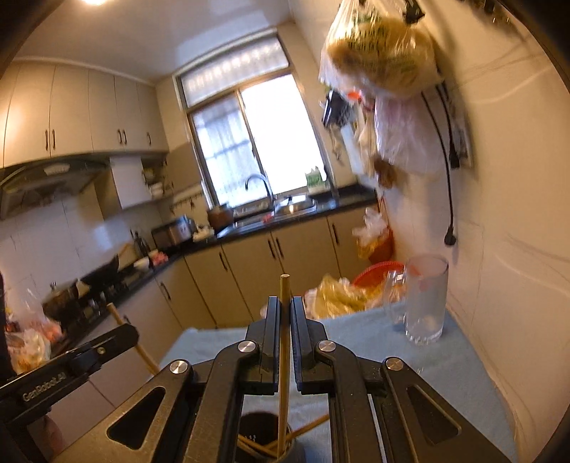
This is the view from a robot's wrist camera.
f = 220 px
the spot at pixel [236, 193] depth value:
207 cm.
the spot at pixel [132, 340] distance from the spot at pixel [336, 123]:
179 cm.
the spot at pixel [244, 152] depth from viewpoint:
194 cm.
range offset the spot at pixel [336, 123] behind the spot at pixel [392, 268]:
70 cm.
